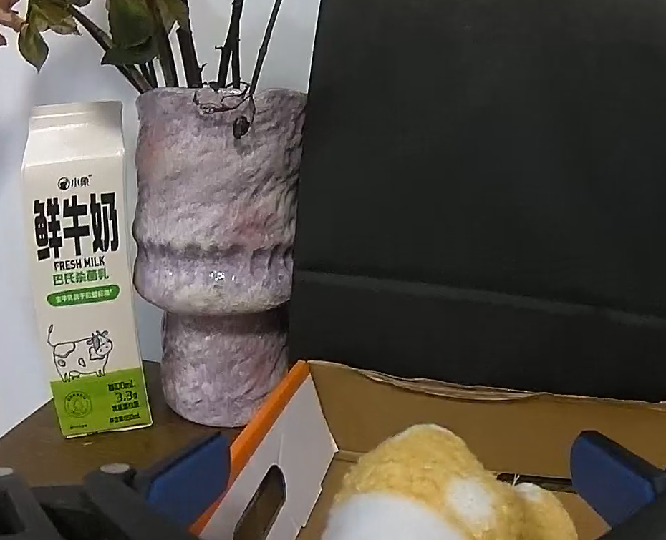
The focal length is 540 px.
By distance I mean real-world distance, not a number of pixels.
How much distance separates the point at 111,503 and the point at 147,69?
0.323 m

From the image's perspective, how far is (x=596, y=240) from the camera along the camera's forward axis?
11.26 inches

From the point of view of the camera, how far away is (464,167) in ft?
0.987

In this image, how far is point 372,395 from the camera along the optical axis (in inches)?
13.02

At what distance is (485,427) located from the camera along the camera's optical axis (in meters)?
0.316

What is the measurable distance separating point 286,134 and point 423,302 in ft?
0.458

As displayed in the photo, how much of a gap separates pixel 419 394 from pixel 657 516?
0.842 ft

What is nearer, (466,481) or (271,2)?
(466,481)

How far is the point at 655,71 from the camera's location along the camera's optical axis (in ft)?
0.826

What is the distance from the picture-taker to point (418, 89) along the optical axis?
298mm

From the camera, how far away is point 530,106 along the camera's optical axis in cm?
28.2

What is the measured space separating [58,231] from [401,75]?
0.237 meters

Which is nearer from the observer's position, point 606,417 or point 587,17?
point 587,17

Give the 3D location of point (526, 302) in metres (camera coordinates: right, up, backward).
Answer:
(0.116, -0.019, -0.305)

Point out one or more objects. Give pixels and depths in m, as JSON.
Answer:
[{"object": "open cardboard box", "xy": [289, 463], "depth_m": 0.281}, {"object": "black paper bag", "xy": [504, 171], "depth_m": 0.295}, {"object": "desk", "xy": [10, 450], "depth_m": 0.326}, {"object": "milk carton", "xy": [81, 272], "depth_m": 0.330}]

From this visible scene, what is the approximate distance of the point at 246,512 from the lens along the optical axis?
0.226 metres

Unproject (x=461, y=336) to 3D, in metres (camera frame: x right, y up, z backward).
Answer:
(0.078, -0.041, -0.319)

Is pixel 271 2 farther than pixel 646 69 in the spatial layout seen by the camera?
Yes
